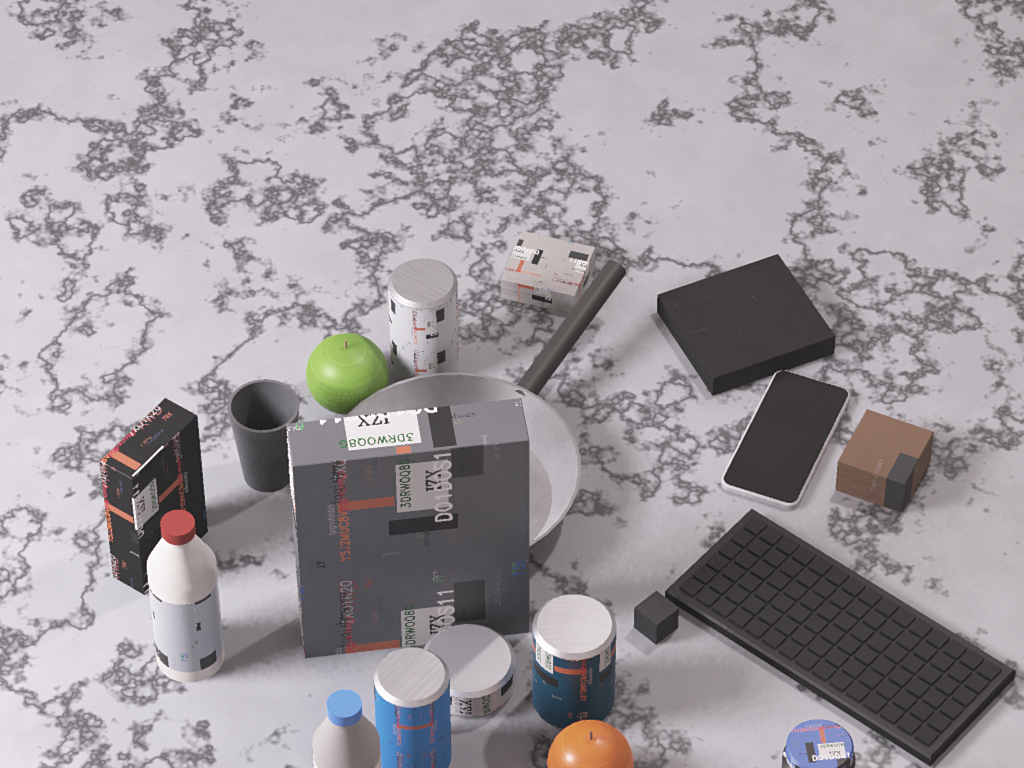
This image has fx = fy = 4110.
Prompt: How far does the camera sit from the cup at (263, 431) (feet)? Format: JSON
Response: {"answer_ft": 12.4}

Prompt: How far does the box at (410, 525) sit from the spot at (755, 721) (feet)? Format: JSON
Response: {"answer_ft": 1.2}

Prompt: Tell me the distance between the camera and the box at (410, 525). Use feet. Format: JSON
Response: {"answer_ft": 11.9}

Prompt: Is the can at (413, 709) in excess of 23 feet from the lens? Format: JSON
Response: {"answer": false}

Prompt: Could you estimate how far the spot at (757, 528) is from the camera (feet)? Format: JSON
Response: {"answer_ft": 12.5}

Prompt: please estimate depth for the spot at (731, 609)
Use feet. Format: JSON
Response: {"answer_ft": 12.3}

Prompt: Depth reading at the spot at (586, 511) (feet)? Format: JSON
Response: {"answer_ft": 12.6}

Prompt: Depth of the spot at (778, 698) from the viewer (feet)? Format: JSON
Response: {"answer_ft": 12.1}

